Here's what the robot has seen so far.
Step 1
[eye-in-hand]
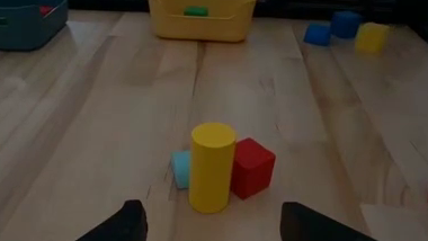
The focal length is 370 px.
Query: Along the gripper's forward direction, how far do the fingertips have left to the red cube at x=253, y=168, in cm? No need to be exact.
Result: 14
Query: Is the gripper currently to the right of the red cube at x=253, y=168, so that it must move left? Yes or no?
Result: no
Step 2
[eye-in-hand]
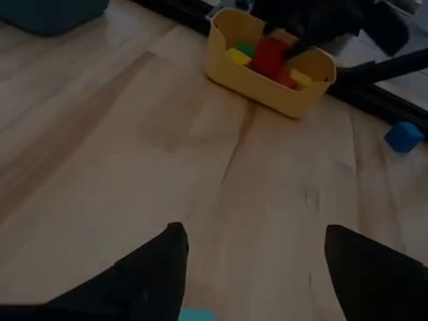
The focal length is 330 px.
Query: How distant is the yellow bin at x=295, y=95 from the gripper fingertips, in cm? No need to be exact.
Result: 29
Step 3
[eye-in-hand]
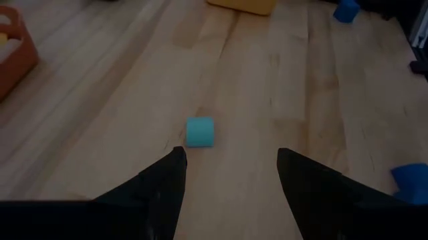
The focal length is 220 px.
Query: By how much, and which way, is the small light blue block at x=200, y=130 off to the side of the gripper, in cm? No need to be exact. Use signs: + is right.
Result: -3
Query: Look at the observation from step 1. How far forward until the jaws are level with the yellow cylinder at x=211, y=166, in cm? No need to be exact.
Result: 12
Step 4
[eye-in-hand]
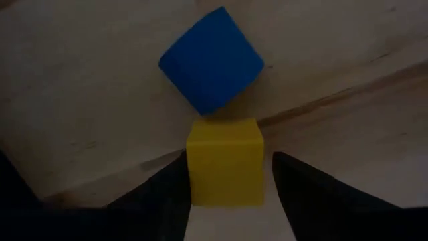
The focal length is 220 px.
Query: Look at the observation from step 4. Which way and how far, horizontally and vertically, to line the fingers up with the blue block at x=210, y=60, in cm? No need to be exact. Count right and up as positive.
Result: -1, 5
